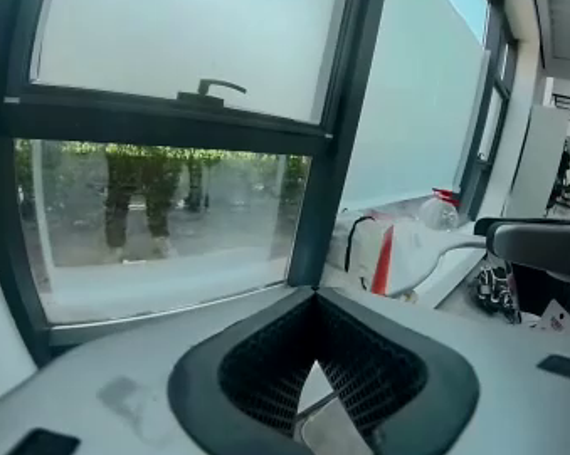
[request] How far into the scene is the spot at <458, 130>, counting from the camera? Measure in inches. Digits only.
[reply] 61.0
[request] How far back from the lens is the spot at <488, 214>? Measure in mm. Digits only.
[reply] 2443
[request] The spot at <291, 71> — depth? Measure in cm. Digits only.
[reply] 66.6
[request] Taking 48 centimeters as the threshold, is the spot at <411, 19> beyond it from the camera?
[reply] Yep.
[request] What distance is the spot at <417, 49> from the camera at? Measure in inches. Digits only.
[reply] 37.4
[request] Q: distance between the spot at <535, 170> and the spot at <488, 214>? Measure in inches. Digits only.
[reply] 28.7
